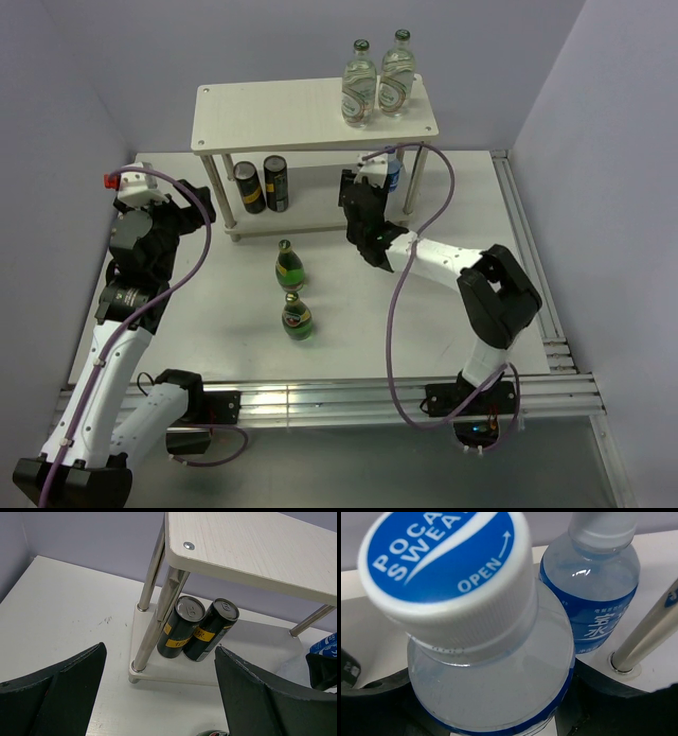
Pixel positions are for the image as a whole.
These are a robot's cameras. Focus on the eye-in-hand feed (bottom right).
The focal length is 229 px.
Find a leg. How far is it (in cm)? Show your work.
Pixel: (654, 619)
Edges: (649, 610), (674, 631)
Apparent size = √((674 - 649)² + (631 - 610)²) = 33 px
True size ≈ 2.5 cm
Distance = focal length × true size / apparent size = 229 × 2.5 / 33 = 17.3 cm
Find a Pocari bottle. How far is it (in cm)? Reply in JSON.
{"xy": [492, 677], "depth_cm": 7.1}
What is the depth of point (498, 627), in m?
0.056
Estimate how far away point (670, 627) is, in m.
0.176
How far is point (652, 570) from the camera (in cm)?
41.8
